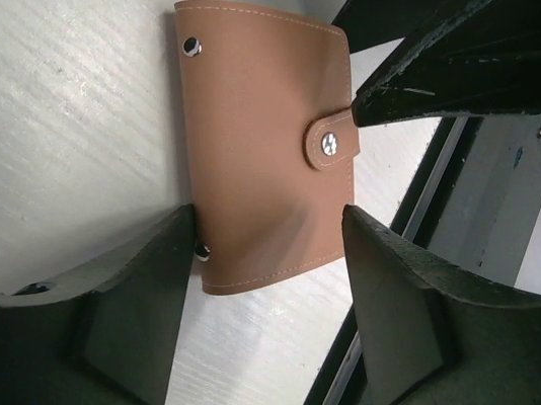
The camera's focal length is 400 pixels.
The separation between the fingertips and the tan leather card holder at (273,139) measures 3 centimetres.
